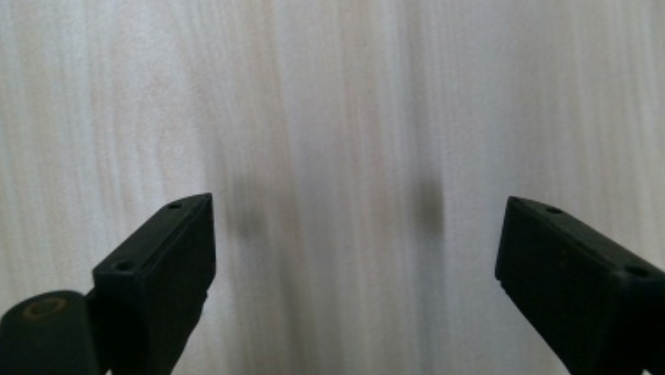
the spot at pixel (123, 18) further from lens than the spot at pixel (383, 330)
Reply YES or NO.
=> NO
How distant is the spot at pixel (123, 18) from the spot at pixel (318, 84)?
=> About 6.1 centimeters
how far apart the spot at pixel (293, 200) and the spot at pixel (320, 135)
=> About 2.2 centimeters
